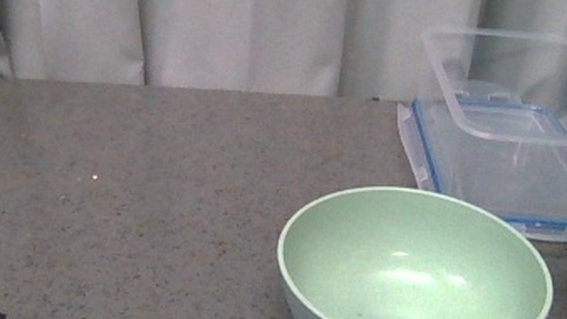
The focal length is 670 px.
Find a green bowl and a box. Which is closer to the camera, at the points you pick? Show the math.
Green bowl: pixel (415, 291), depth: about 39.4 cm
Box: pixel (515, 121), depth: about 61.8 cm
Compare the depths: 39.4 < 61.8
Closer: green bowl
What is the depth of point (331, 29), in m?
0.63
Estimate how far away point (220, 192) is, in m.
0.51
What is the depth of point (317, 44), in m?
0.64
